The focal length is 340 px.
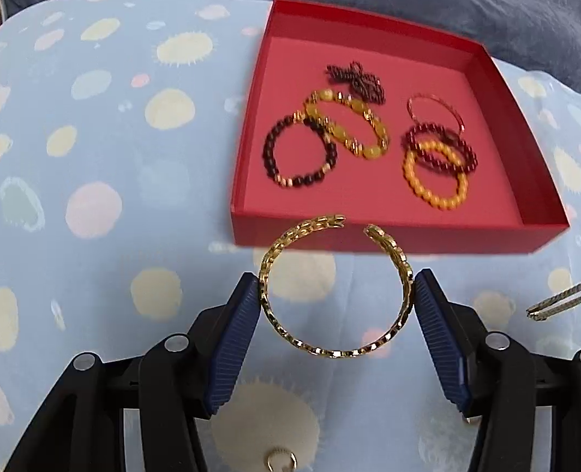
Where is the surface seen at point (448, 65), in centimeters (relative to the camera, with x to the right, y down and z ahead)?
(18.1, -19.5, 32.2)

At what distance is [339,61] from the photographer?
11.96 inches

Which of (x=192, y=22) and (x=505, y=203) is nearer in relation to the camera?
(x=505, y=203)

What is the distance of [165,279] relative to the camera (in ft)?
0.66

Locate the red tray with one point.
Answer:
[388, 233]

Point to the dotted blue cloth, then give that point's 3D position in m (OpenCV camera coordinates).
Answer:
[61, 189], at (-0.180, -0.028, 0.216)

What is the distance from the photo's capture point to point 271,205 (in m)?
0.23

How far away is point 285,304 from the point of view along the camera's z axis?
0.20 metres

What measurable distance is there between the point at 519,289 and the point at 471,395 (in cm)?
20.6

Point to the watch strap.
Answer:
(560,304)

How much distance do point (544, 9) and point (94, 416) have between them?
4.018 ft

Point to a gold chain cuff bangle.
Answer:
(334,287)

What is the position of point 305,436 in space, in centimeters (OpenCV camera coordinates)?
(0.5, 11.6, 17.0)

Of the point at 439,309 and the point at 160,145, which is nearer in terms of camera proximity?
the point at 439,309

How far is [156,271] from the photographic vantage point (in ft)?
0.66

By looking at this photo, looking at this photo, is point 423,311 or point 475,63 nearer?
point 423,311

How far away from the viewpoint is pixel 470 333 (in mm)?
81

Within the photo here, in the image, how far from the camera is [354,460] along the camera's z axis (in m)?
0.16

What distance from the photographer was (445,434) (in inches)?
6.75

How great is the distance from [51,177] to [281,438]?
0.25 m

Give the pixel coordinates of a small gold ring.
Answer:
(281,461)

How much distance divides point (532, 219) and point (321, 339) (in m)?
0.20
